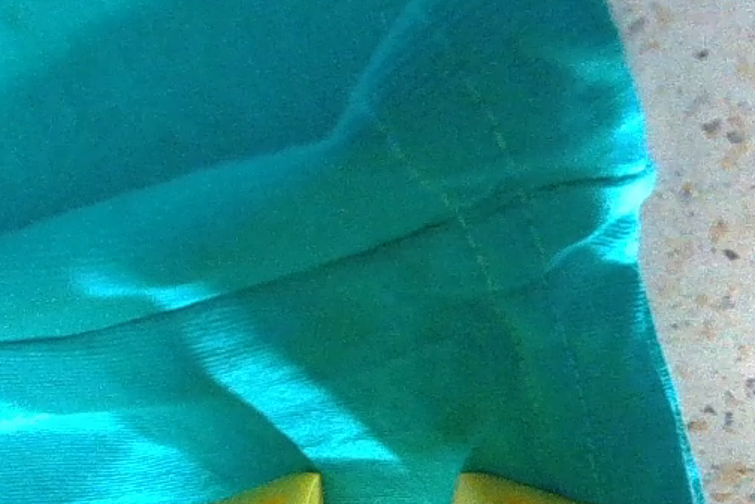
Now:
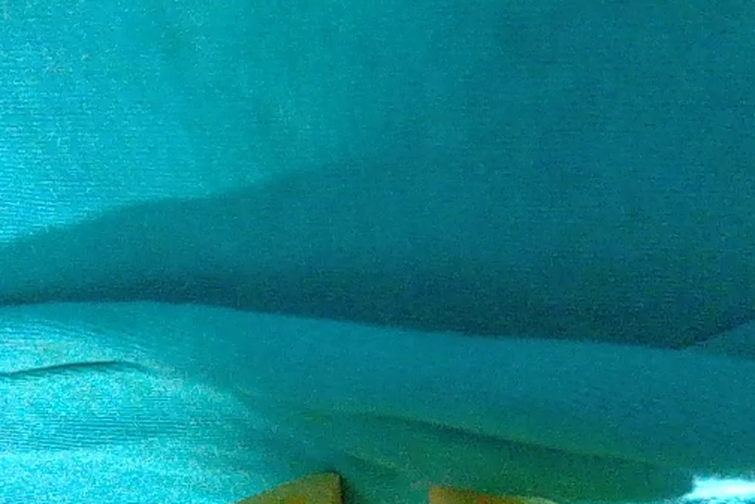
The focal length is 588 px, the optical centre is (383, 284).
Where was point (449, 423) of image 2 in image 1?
moved
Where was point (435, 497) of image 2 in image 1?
moved
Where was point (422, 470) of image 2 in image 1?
moved
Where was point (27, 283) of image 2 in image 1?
out of view
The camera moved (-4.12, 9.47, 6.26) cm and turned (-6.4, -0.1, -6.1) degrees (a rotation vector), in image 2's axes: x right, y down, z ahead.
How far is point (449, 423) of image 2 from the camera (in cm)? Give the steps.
In image 1: it moved, so can't triangulate
Estimated depth: about 7.8 cm
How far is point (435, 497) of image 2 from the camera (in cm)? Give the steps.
In image 1: it moved, so can't triangulate
Estimated depth: about 8.4 cm
